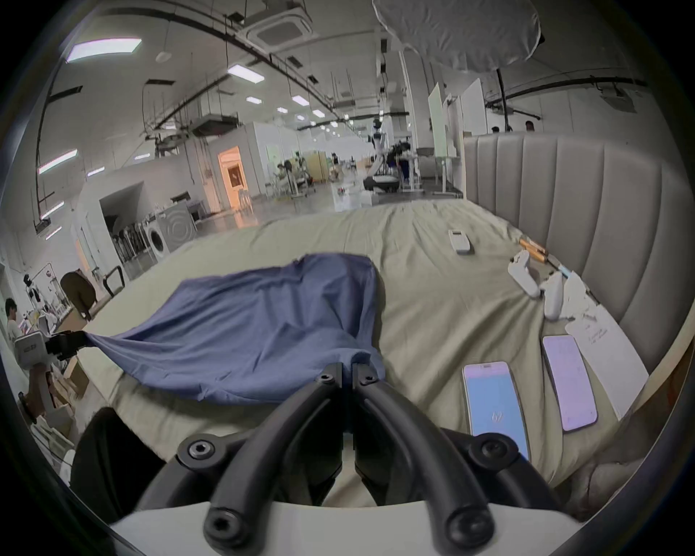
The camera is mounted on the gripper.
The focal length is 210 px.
1. distance from camera to point 405,274? In centimetres, please. Format: JSON
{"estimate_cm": 44}
2. What's the depth to point 476,160? In centimetres, please. Format: JSON
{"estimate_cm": 71}
3. From where this photo was taken, how far away is point 305,202? In centimetres, please. Format: JSON
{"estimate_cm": 450}
4. So how much further back is point 455,305 than point 485,392, then? In centimetres, please. Format: JSON
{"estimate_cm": 14}
5. Report the depth value at point 232,156. In centimetres, please. Format: JSON
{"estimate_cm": 584}
6. What's the range from the camera to point 521,287? In centimetres, please. Format: JSON
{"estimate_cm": 33}
